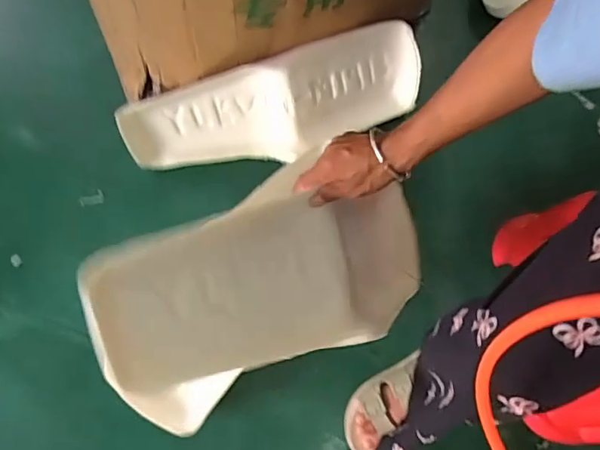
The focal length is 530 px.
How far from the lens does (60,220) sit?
37.12 inches

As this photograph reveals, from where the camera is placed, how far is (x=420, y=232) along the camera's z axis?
3.211 feet

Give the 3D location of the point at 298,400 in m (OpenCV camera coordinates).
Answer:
(-0.002, 0.287, 0.864)

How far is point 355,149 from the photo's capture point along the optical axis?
541 millimetres

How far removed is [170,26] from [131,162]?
261 mm

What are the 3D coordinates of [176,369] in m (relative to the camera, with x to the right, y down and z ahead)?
(-0.105, 0.124, 0.452)

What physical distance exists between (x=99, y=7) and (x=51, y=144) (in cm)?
28.5

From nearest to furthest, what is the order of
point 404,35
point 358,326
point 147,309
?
point 147,309
point 358,326
point 404,35

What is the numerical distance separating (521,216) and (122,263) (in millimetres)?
741

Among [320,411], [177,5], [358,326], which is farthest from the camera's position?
[320,411]

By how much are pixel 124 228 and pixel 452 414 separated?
0.677 m

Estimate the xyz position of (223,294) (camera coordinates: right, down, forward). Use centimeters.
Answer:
(-7.4, 6.7, 51.0)

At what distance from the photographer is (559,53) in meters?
0.319

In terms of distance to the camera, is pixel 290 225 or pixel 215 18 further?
pixel 215 18

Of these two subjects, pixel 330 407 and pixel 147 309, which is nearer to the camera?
pixel 147 309

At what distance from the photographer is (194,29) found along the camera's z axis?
2.733ft

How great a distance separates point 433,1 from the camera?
1.134 m

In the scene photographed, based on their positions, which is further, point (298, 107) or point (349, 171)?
point (298, 107)

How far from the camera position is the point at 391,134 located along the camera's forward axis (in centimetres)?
52.5

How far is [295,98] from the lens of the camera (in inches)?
36.67

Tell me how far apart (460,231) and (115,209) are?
2.083ft

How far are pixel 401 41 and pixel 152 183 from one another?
1.720ft

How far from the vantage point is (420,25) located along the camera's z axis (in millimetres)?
1134
